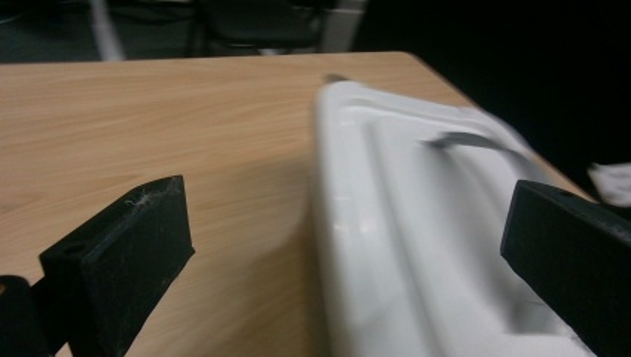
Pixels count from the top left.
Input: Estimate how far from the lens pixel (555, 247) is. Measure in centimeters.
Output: I'd say 7.4 centimeters.
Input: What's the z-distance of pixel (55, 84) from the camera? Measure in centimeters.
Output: The camera is 34.5 centimeters from pixel (55, 84).
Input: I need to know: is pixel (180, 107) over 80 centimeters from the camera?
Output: No
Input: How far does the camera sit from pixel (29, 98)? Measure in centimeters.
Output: That's 32.2 centimeters.
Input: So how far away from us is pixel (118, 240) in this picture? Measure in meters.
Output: The depth is 0.061 meters.
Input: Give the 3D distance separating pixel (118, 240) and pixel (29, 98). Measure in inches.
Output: approx 14.6 inches
